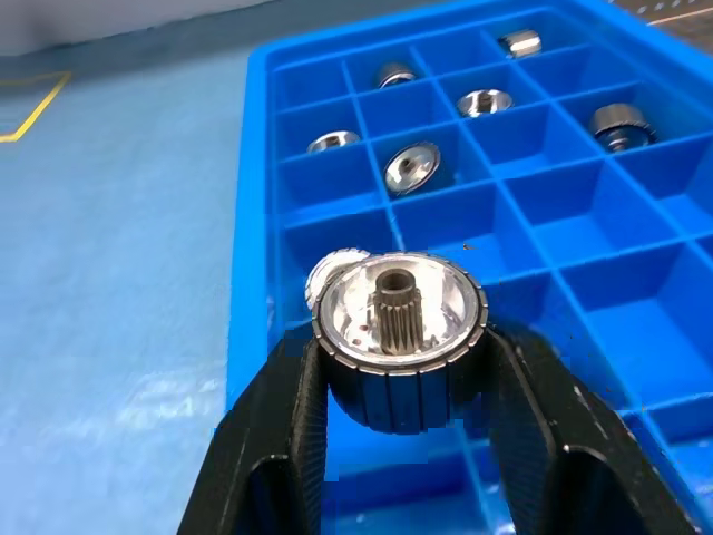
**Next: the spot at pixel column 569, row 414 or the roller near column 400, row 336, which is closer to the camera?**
The spot at pixel column 569, row 414

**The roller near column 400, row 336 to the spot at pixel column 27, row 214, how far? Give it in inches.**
13.0 in

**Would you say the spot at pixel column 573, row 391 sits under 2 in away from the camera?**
Nope

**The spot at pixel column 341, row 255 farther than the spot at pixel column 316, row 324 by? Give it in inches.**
3.8 in

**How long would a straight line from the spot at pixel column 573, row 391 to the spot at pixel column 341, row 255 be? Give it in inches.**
5.1 in

